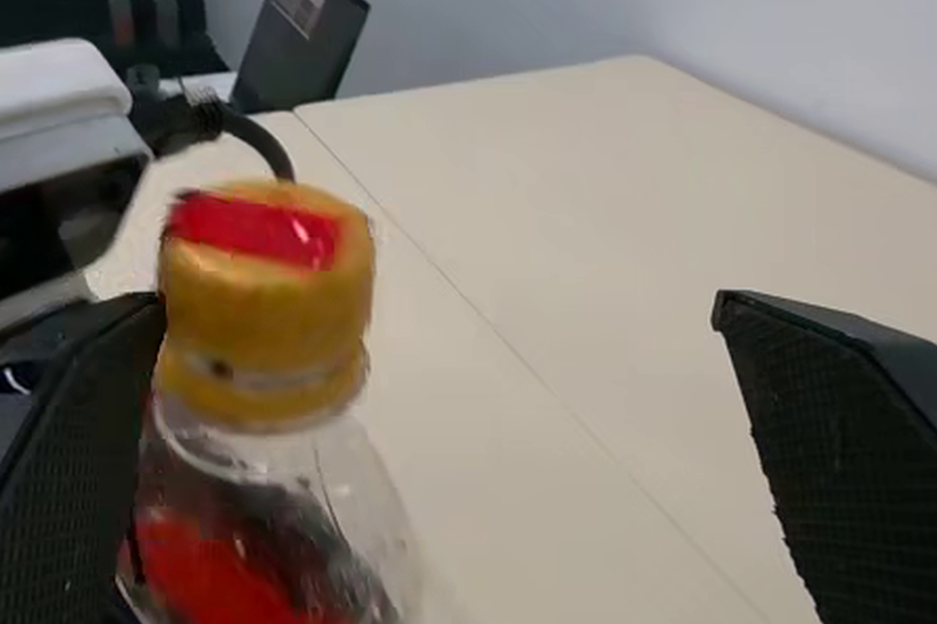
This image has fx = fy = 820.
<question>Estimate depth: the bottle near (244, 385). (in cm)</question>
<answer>Roughly 11.1 cm.</answer>
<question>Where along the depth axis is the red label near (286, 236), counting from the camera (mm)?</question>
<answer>The depth is 110 mm.</answer>
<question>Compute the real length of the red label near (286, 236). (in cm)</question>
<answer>I make the red label near (286, 236) about 2.3 cm.</answer>
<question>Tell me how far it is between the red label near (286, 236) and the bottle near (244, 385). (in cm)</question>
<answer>I get 2.1 cm.</answer>
